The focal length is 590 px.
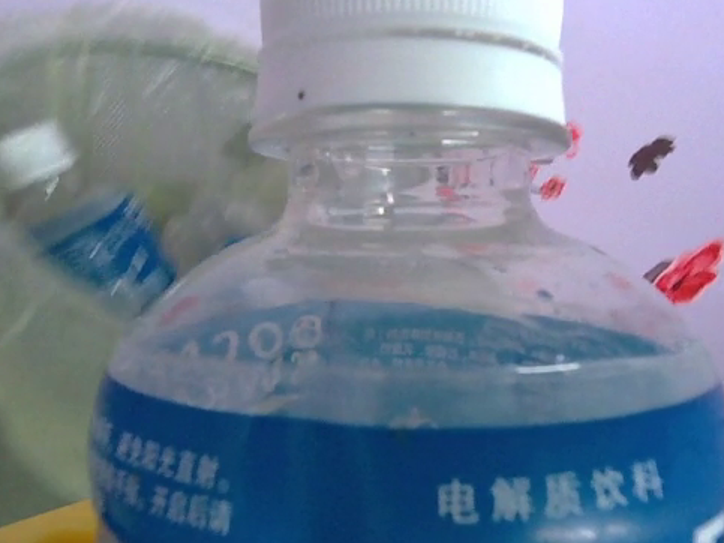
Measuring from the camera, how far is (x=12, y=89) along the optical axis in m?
0.27

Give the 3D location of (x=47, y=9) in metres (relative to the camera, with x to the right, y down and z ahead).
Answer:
(-0.188, -0.157, 0.362)

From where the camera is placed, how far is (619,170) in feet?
1.63

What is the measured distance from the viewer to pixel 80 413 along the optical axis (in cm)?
21.0

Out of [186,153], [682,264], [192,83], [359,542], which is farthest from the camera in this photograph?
[682,264]

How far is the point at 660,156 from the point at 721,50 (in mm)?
93

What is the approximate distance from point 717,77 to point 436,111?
48.5 centimetres

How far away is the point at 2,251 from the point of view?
0.19 m

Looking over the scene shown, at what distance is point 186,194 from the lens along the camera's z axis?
0.42m

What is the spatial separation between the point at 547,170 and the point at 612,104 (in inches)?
2.78

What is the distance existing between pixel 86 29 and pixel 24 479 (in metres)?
0.23

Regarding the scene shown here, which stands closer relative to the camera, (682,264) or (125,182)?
(125,182)

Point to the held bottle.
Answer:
(415,444)

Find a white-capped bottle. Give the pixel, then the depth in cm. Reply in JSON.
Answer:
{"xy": [80, 219], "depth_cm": 26.6}

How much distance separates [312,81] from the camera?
77 millimetres

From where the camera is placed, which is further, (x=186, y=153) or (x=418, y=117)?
(x=186, y=153)

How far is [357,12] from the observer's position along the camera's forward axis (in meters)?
0.07

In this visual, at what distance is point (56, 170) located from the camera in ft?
0.86

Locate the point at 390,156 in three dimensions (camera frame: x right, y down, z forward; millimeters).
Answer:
(4, -15, 78)
